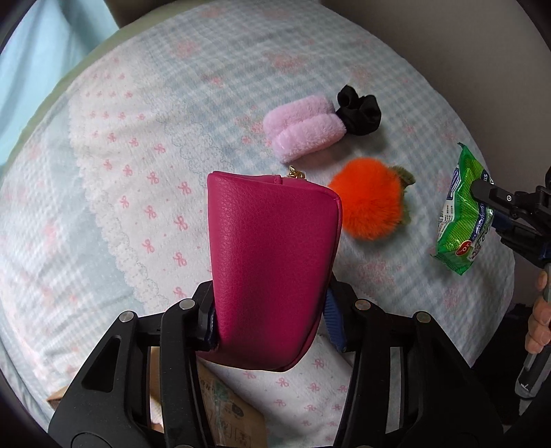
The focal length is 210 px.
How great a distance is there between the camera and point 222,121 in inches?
9.27

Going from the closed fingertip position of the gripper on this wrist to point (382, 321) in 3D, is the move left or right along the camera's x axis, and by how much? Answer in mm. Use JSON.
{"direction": "right", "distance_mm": 40}

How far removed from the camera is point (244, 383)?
191mm

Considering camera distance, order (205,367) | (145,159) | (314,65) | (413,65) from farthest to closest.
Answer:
1. (413,65)
2. (314,65)
3. (145,159)
4. (205,367)

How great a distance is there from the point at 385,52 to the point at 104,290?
1.953ft

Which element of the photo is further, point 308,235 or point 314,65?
point 314,65

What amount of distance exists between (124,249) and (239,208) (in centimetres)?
21.5

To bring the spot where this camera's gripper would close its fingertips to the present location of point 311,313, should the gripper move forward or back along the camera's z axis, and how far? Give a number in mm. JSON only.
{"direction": "back", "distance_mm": 48}

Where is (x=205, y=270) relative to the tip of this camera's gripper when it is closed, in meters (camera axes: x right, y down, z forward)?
(-0.075, 0.028, 0.082)

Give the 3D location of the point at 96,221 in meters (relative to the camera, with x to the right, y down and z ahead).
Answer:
(-0.235, 0.014, 0.204)

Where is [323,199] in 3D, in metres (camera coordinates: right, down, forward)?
(0.019, -0.005, 0.085)

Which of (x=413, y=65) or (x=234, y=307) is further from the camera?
(x=413, y=65)

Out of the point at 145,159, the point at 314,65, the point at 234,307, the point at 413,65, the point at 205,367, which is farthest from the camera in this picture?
the point at 413,65

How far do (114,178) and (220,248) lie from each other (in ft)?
0.779

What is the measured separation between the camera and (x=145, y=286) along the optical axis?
202mm

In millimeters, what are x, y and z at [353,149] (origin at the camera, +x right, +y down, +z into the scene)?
(95, -76, 243)

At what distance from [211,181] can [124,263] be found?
0.684ft

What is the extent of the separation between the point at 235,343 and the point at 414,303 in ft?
0.839

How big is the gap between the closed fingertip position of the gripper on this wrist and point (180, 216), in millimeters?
139

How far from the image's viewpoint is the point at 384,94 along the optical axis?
26.2 cm

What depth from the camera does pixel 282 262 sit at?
0.080 metres

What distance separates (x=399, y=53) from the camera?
1.195 ft

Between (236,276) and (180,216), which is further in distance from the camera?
(180,216)

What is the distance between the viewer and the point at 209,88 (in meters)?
0.240

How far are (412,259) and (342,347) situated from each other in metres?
0.222

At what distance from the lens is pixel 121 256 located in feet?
0.666

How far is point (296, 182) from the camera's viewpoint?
91mm
